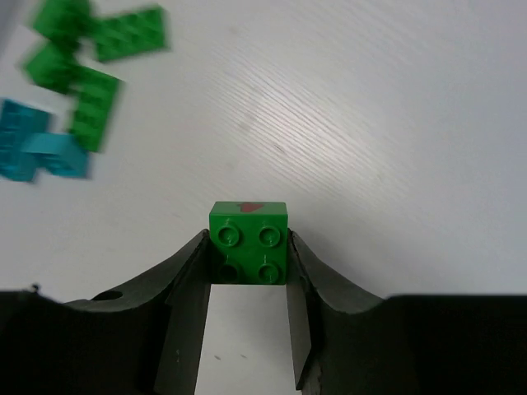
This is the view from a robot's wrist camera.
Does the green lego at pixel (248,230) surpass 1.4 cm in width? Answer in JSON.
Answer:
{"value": true}
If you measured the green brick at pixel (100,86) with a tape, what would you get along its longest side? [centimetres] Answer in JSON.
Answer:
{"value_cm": 6.3}
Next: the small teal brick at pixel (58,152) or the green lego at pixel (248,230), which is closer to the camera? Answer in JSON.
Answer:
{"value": "green lego"}
